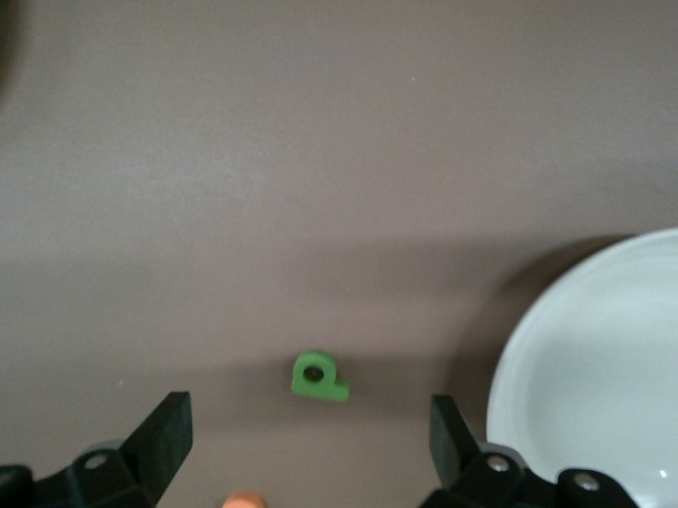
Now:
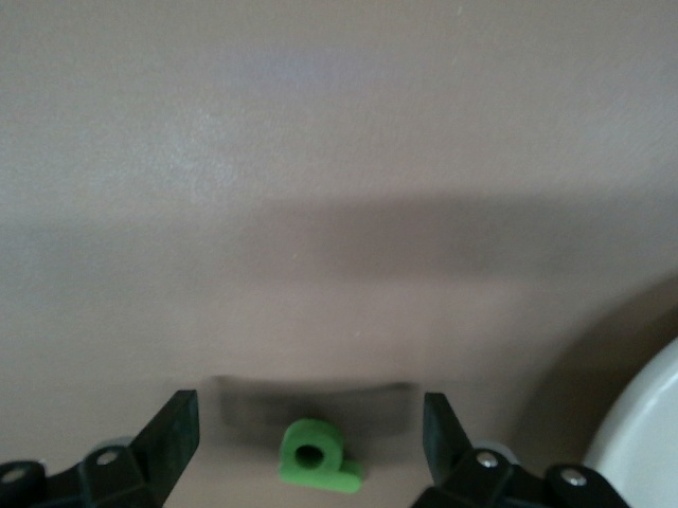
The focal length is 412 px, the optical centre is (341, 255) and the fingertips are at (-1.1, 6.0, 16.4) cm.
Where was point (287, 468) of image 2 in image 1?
[298, 382]
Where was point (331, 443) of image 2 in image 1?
[328, 366]
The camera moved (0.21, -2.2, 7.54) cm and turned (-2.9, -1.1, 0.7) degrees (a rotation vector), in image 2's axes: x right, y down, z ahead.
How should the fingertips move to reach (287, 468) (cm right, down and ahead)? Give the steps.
Same point in image 1: (298, 382)
Lens distortion: small
Corrected for the turn = (298, 382) rotated by (2.9, 1.1, -0.7) degrees = (308, 360)
Parallax in y = 360 - 468 = -108 px
Pixels from centre = 360 - 255 = 105 px
Depth = (focal length × move down - pixels from centre × move ahead) / parallax = (412 × (-2.2) - 105 × 7.54) / (-108) = (-906.4 - 791.7) / (-108) = -1698.1 / (-108) = 15.7 cm
Right of the camera = (x - centre x) × depth / focal length = (287 - 341) × 15.7 / 412 = -2.1 cm
Down from the camera = (y - centre y) × depth / focal length = (468 - 255) × 15.7 / 412 = 8.1 cm
From the fingertips = (right, down, depth) - fingertips = (-2.1, 8.1, 15.7) - (-1.1, 6.0, 16.4) = (-1.0, 2.1, -0.7) cm
Would closing now pinch that exact spot? no
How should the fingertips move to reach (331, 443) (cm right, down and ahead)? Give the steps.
Same point in image 1: (328, 366)
Lens distortion: small
Corrected for the turn = (328, 366) rotated by (2.9, 1.1, -0.7) degrees = (337, 344)
Parallax in y = 344 - 443 = -99 px
Pixels from centre = 344 - 255 = 89 px
Depth = (focal length × move down - pixels from centre × move ahead) / parallax = (412 × (-2.2) - 89 × 7.54) / (-99) = (-906.4 - 671.06) / (-99) = -1577.46 / (-99) = 15.9 cm
Right of the camera = (x - centre x) × depth / focal length = (331 - 341) × 15.9 / 412 = -0.4 cm
Down from the camera = (y - centre y) × depth / focal length = (443 - 255) × 15.9 / 412 = 7.3 cm
From the fingertips = (right, down, depth) - fingertips = (-0.4, 7.3, 15.9) - (-1.1, 6.0, 16.4) = (0.7, 1.3, -0.5) cm
Would closing now pinch that exact spot? maybe
